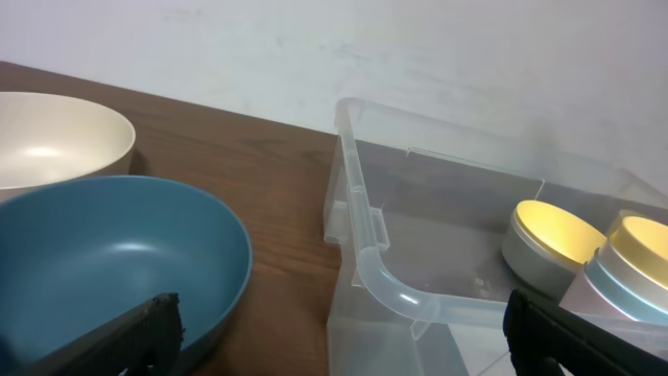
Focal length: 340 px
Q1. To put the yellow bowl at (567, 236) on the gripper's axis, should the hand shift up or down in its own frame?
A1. down

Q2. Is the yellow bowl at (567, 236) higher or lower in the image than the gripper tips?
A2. higher

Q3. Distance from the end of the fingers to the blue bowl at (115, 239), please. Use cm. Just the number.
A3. 26.7

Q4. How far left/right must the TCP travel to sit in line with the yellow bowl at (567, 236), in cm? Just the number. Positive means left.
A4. -25.8

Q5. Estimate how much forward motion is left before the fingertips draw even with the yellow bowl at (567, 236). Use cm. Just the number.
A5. 24.3

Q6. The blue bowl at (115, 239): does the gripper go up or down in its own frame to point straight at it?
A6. down

